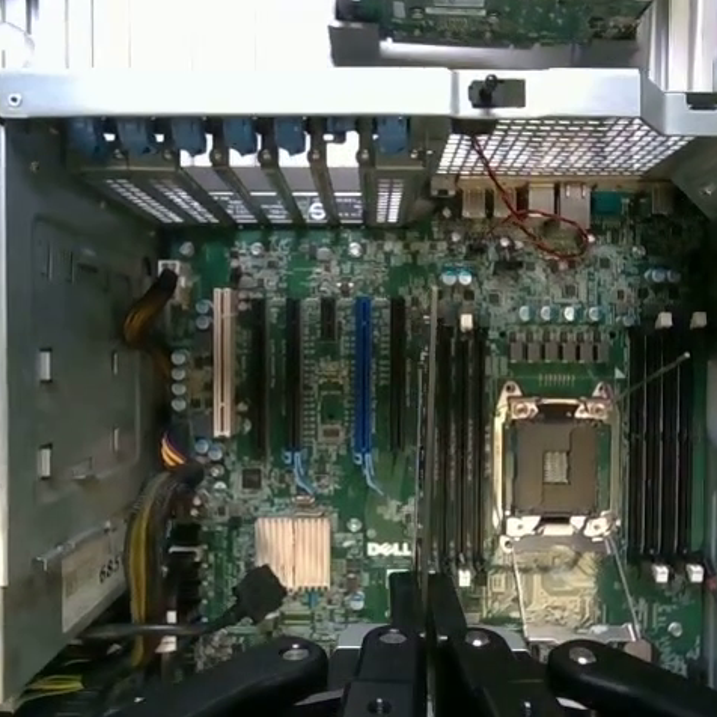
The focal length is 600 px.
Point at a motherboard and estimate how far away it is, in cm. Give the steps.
Position in the image: (336, 378)
Edges: (167, 432), (702, 428)
Size in pixels = √((702 − 167)² + (432 − 428)²) = 535 px
Physical size ≈ 31.7 cm
Distance = focal length × physical size / size in pixels = 600 × 31.7 / 535 = 35.6 cm
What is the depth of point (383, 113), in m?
0.205
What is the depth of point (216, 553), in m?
0.358
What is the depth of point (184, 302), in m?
0.347
